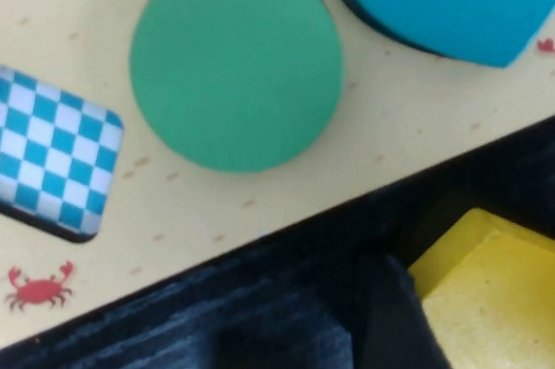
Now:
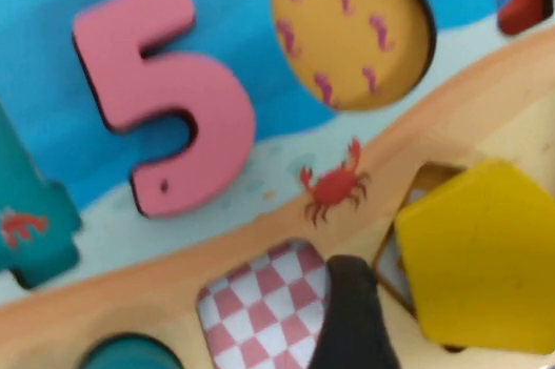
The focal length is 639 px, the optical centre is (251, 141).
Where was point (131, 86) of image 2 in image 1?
out of view
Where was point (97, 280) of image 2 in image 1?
out of view
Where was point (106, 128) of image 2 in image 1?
out of view
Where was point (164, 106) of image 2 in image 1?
out of view
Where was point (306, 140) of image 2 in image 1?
out of view
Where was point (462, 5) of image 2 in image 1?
out of view
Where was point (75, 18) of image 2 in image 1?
out of view
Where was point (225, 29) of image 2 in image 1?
out of view
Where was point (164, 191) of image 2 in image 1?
out of view
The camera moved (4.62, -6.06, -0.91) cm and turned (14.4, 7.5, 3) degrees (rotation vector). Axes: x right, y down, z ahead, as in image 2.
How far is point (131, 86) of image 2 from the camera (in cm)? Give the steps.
Same point in image 1: out of view, so can't triangulate
Depth by eye ~ 11.3 cm
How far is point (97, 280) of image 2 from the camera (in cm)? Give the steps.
Same point in image 1: out of view, so can't triangulate
Depth by eye ~ 12.1 cm
